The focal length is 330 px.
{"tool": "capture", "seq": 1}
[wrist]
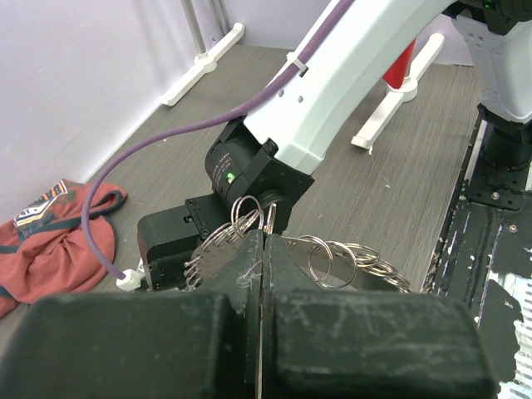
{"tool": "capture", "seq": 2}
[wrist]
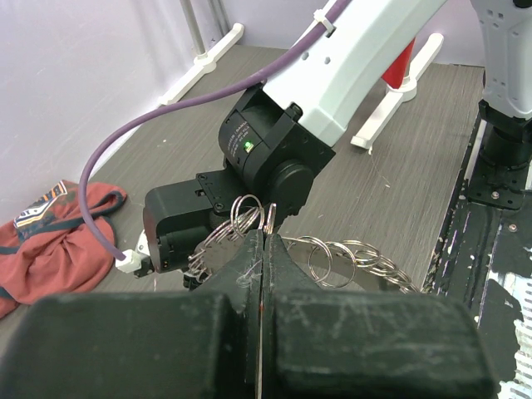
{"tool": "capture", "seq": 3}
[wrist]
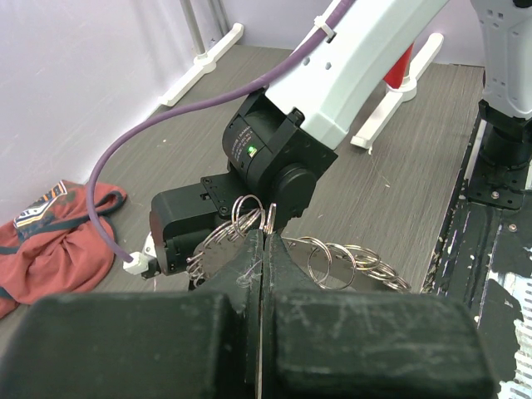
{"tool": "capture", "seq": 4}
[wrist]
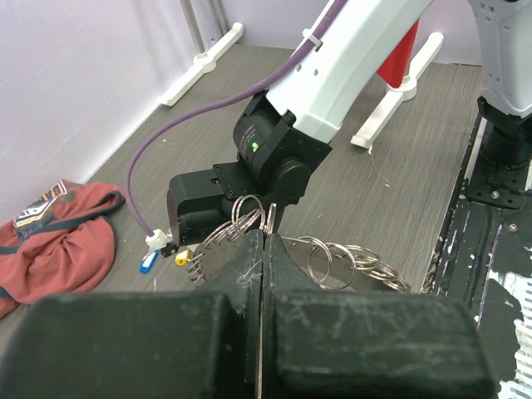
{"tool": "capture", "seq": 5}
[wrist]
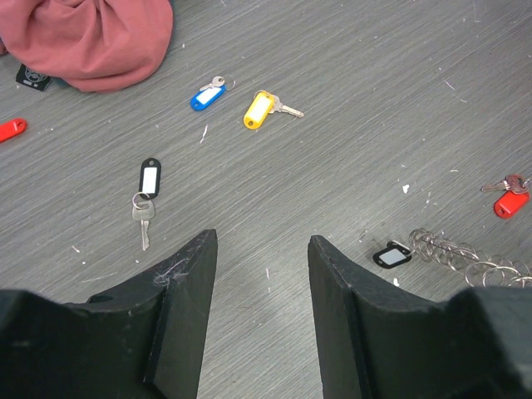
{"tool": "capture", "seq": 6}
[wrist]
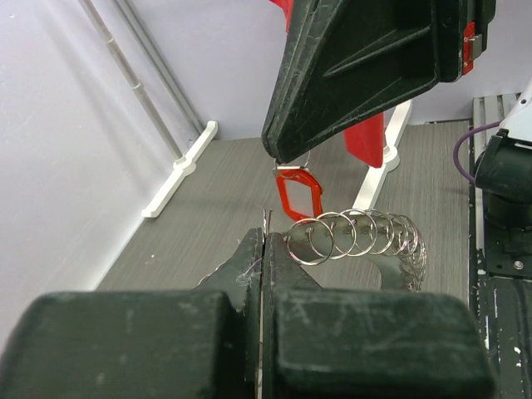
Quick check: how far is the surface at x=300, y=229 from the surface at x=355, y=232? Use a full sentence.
The Euclidean distance from the surface at x=300, y=229 to the surface at x=355, y=232 measures 0.026 m.
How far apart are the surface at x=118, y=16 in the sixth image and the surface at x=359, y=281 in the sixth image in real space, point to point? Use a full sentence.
Measured in 3D, the distance from the surface at x=118, y=16 in the sixth image to the surface at x=359, y=281 in the sixth image is 0.803 m.
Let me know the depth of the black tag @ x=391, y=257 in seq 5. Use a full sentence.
The distance from the camera to the black tag @ x=391, y=257 in seq 5 is 0.330 m.
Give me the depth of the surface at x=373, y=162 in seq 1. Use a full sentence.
The surface at x=373, y=162 in seq 1 has a depth from the camera of 0.582 m.
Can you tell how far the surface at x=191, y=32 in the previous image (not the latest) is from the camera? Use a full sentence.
The camera's distance to the surface at x=191, y=32 in the previous image (not the latest) comes out to 0.409 m.
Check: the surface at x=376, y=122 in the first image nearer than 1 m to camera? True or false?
true
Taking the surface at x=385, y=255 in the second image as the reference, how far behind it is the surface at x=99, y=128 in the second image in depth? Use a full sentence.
The additional distance from the camera to the surface at x=99, y=128 in the second image, beyond the surface at x=385, y=255 in the second image, is 0.274 m.
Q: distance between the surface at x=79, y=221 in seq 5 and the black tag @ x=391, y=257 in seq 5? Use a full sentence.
The direct distance between the surface at x=79, y=221 in seq 5 and the black tag @ x=391, y=257 in seq 5 works out to 0.331 m.
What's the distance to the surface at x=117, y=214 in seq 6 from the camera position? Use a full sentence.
Seen from the camera, the surface at x=117, y=214 in seq 6 lies at a depth of 0.786 m.
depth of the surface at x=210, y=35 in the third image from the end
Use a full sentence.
The surface at x=210, y=35 in the third image from the end is at a depth of 0.959 m.
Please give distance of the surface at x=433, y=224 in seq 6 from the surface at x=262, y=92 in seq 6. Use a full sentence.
The direct distance between the surface at x=433, y=224 in seq 6 and the surface at x=262, y=92 in seq 6 works out to 0.529 m.
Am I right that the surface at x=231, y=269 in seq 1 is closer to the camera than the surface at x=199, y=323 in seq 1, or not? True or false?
false
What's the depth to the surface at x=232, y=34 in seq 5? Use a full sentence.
The depth of the surface at x=232, y=34 in seq 5 is 0.411 m.
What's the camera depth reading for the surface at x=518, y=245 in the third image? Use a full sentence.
The camera's distance to the surface at x=518, y=245 in the third image comes out to 0.439 m.
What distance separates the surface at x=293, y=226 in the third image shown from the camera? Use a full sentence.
The surface at x=293, y=226 in the third image shown sits 0.540 m from the camera.
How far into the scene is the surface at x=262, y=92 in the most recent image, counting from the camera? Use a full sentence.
The camera is separated from the surface at x=262, y=92 in the most recent image by 0.838 m.
